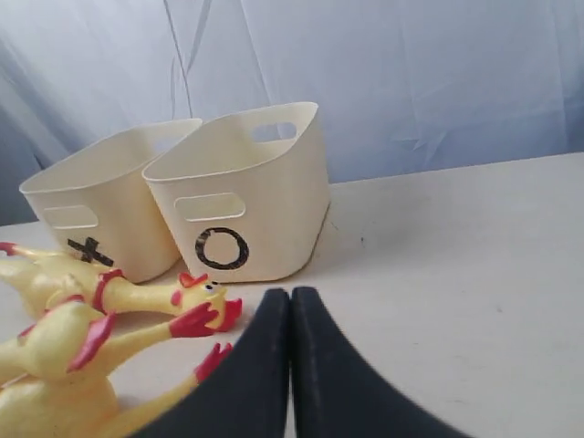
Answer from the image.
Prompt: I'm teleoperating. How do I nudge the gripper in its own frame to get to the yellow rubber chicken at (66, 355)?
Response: Left by 147 millimetres; down by 131 millimetres; forward by 148 millimetres.

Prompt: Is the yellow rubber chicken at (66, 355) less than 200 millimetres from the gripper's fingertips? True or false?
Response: False.

